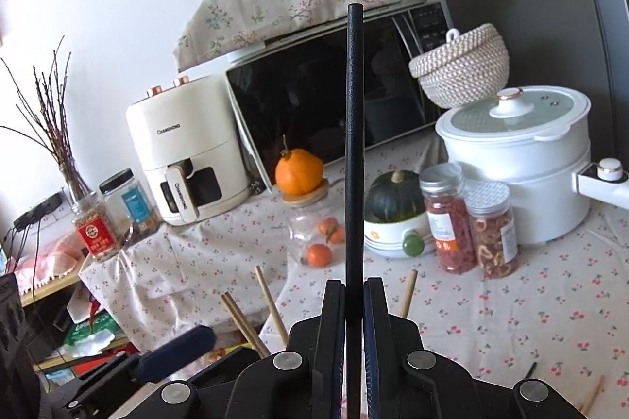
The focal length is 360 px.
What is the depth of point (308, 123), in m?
0.681
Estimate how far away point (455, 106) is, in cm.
57.2
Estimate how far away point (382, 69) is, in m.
0.683
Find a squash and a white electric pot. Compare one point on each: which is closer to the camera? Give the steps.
Squash: pixel (299, 170), depth ≈ 56.9 cm
White electric pot: pixel (526, 137), depth ≈ 39.0 cm
Depths: 39.0 < 56.9
Closer: white electric pot
